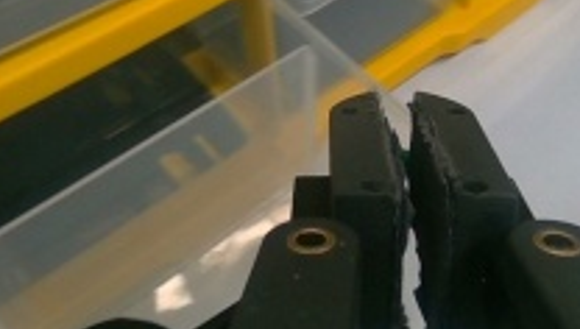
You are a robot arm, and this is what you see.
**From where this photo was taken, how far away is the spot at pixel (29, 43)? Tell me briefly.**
Maybe 16 cm.

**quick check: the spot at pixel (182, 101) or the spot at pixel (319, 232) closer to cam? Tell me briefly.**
Should be the spot at pixel (319, 232).

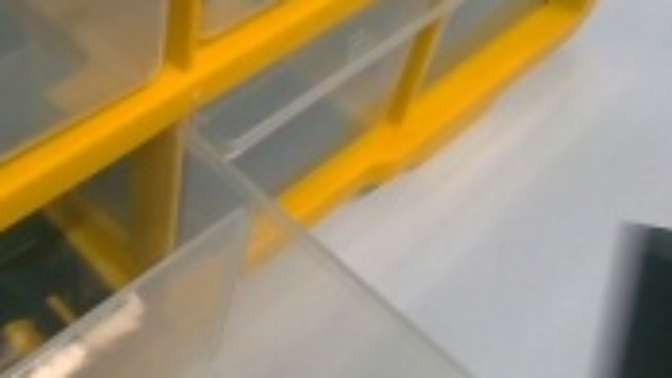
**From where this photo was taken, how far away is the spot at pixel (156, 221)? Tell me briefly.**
Maybe 23 cm.

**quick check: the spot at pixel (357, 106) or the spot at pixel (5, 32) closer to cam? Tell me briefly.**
Should be the spot at pixel (5, 32).

